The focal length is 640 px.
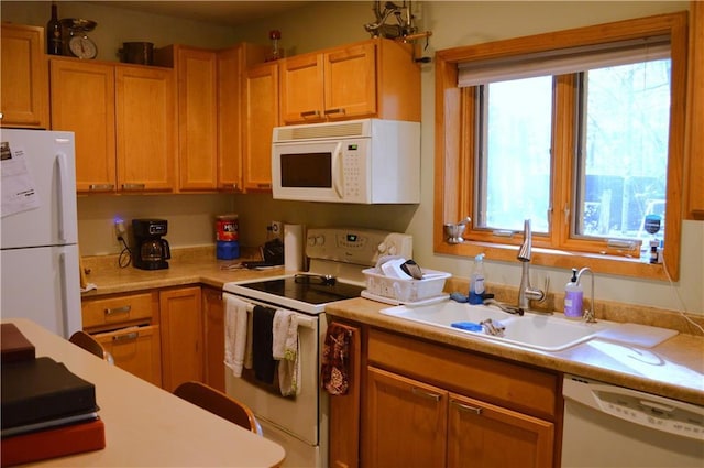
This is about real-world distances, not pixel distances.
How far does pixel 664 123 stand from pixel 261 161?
2.18 meters

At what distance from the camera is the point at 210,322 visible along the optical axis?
12.0 feet

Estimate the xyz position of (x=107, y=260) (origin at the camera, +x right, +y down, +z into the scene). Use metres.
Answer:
(-1.49, 0.16, 3.88)

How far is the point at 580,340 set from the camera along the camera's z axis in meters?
2.24

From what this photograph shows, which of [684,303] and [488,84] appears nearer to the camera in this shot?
[684,303]

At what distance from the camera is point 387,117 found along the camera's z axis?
3.05m

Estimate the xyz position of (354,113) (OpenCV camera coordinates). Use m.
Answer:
(0.01, -0.59, 3.13)

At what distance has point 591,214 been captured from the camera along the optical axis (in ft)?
9.07

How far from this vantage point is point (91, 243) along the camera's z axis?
3.87 metres

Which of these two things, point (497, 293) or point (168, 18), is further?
point (168, 18)

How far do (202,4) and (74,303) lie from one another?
193 centimetres

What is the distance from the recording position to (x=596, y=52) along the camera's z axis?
8.54ft

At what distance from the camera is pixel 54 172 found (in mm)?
3039

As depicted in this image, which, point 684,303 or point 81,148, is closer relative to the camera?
point 684,303

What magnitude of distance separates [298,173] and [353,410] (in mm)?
1272

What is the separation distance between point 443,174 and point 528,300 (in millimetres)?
767

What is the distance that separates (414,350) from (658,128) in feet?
4.29

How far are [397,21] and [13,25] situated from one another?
75.1 inches

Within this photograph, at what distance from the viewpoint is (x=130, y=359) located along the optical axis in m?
3.44

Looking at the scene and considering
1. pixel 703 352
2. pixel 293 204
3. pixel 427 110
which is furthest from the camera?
pixel 293 204

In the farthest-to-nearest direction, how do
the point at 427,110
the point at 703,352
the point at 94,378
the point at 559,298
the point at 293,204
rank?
the point at 293,204
the point at 427,110
the point at 559,298
the point at 703,352
the point at 94,378

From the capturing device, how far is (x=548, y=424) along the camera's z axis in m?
2.12

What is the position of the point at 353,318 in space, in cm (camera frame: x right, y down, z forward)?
(1, 36, 275)
